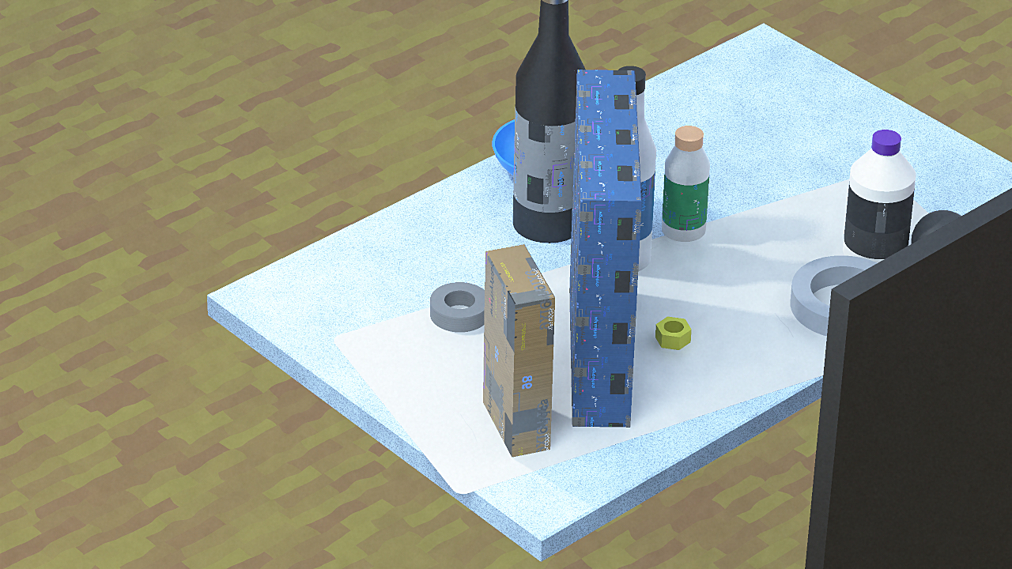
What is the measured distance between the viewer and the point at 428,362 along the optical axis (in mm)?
3298

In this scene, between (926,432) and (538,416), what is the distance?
1.697ft

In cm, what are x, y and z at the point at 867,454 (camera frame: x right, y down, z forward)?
(30.1, 14.1, 270.4)

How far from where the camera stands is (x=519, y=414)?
3148mm

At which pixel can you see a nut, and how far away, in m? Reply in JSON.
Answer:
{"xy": [673, 333], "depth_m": 3.316}

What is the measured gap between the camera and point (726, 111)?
3.68 metres

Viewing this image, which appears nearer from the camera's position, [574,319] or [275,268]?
[574,319]

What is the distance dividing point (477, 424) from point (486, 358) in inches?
2.71

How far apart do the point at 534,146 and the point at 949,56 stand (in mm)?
2079

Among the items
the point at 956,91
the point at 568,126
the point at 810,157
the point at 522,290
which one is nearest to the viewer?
the point at 522,290

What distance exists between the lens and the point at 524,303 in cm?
306.9

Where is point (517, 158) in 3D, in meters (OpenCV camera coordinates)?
(0.012, -0.133, 3.432)

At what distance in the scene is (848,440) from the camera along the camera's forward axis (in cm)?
267.3

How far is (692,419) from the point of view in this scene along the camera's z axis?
3.23 metres

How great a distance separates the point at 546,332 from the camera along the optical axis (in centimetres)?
309.9

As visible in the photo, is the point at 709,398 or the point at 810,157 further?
the point at 810,157

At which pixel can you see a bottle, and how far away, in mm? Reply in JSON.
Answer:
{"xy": [879, 200], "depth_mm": 3386}

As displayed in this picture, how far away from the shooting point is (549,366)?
3.12m

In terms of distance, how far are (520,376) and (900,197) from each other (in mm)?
512
